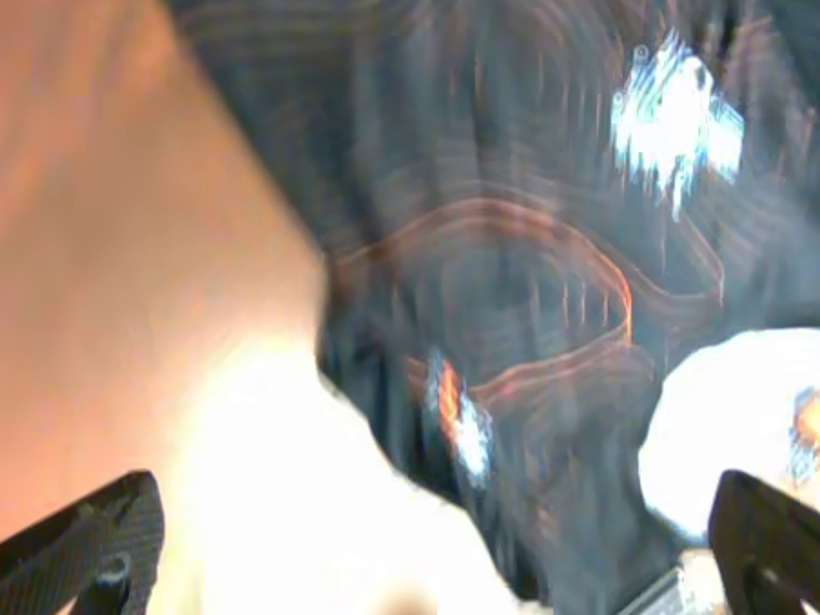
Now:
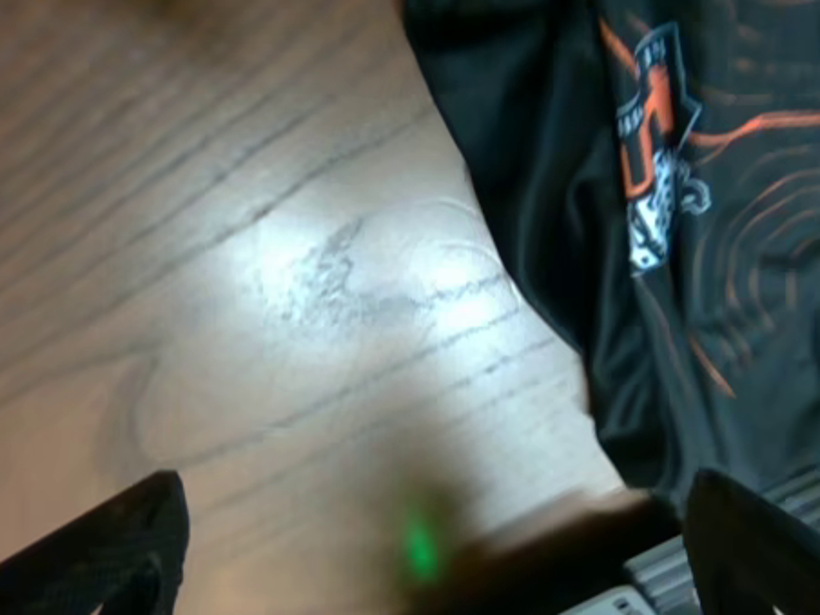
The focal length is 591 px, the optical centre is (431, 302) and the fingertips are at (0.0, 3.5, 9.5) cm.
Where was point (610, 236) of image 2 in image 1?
[450, 447]
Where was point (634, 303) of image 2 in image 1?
[479, 485]
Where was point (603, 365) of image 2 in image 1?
[478, 526]
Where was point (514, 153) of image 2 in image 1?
[379, 412]
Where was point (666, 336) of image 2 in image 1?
[509, 502]
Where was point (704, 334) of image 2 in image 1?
[536, 496]
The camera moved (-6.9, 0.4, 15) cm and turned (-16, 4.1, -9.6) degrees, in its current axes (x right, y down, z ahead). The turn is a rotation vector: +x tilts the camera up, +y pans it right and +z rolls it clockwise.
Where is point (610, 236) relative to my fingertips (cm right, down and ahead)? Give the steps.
In image 1: (450, 447)
Lens distortion: small
With the camera's turn undone = (450, 447) rotated by (16, -4.1, 9.6) degrees = (398, 277)
Parallax in x = 398 − 610 = -212 px
Pixels from centre = 398 − 431 = -33 px
Depth = (focal length × move right − pixels from centre × move ahead) / parallax = (591 × (-6.9) − (-33) × 15) / (-212) = (-4077.9 − (-495)) / (-212) = -3582.9 / (-212) = 16.9 cm
Right of the camera = (x − centre x) × depth / focal length = (610 − 431) × 16.9 / 591 = 5.1 cm
Down from the camera = (y − centre y) × depth / focal length = (236 − 302) × 16.9 / 591 = -1.9 cm
From the fingertips = (right, down, depth) − fingertips = (5.1, -1.9, 16.9) − (0.0, 3.5, 9.5) = (5.1, -5.4, 7.4) cm
Would closing now pinch that exact spot? no
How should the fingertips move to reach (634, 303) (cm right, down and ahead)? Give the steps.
In image 1: (479, 485)
Lens distortion: small
With the camera's turn undone = (479, 485) rotated by (16, -4.1, 9.6) degrees = (419, 317)
Parallax in x = 419 − 634 = -215 px
Pixels from centre = 419 − 431 = -12 px
Depth = (focal length × move right − pixels from centre × move ahead) / parallax = (591 × (-6.9) − (-12) × 15) / (-215) = (-4077.9 − (-180)) / (-215) = -3897.9 / (-215) = 18.1 cm
Right of the camera = (x − centre x) × depth / focal length = (634 − 431) × 18.1 / 591 = 6.2 cm
Down from the camera = (y − centre y) × depth / focal length = (303 − 302) × 18.1 / 591 = 0.0 cm
From the fingertips = (right, down, depth) − fingertips = (6.2, 0.0, 18.1) − (0.0, 3.5, 9.5) = (6.2, -3.5, 8.6) cm
Would closing now pinch that exact spot? no
